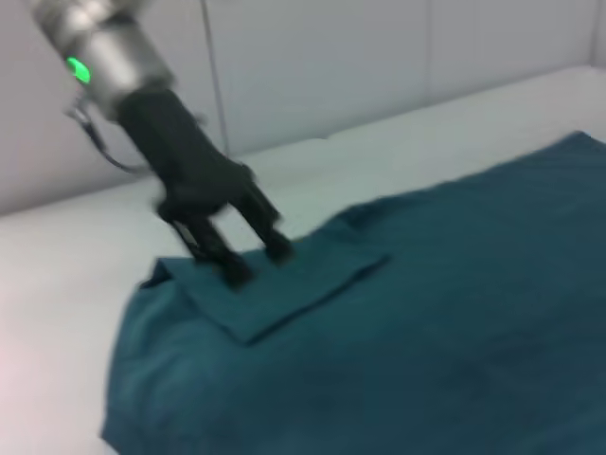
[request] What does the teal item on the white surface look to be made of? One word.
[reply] Fabric
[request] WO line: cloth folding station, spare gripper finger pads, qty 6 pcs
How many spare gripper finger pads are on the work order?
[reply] The work order lists 6 pcs of spare gripper finger pads.
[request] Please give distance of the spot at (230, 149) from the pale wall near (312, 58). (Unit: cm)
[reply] 19 centimeters
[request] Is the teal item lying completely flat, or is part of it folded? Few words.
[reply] Partly folded over at one edge
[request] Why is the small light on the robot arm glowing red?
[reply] It's not red, the light on the arm is glowing green.
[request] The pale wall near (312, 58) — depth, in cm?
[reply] 87 centimeters
